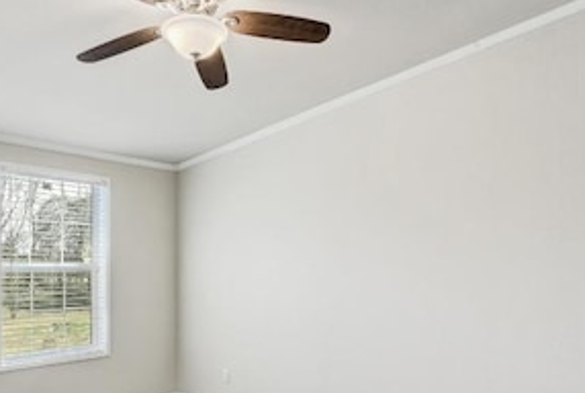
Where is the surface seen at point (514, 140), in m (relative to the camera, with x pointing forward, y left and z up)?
(3.57, -1.44, 0.34)

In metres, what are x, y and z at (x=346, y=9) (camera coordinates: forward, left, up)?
(3.11, -0.29, 1.01)

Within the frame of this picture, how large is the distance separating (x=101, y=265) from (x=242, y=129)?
1.88m

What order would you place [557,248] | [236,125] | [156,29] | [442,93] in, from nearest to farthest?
[156,29], [557,248], [442,93], [236,125]

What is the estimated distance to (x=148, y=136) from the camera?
15.2ft

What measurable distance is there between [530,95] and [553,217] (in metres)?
0.81

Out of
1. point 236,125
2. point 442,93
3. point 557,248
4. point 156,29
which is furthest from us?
point 236,125

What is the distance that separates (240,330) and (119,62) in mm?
2682

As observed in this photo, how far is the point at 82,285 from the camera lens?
4773 mm

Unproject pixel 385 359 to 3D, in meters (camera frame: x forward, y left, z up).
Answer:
(3.93, -0.72, -1.28)

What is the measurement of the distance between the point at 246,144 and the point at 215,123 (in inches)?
22.1

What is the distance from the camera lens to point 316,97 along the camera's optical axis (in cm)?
436

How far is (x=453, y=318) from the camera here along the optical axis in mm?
3654

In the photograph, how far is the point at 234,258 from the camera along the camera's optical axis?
16.5ft

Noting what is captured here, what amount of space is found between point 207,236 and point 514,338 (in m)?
3.05

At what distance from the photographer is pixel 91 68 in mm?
3339

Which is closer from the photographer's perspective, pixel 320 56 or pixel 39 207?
pixel 320 56

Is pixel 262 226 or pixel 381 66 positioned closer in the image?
pixel 381 66

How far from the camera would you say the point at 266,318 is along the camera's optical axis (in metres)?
4.71

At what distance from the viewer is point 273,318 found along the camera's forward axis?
467cm

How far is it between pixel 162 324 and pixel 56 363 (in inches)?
47.9

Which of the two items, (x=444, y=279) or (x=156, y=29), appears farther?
(x=444, y=279)

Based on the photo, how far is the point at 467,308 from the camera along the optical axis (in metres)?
3.60
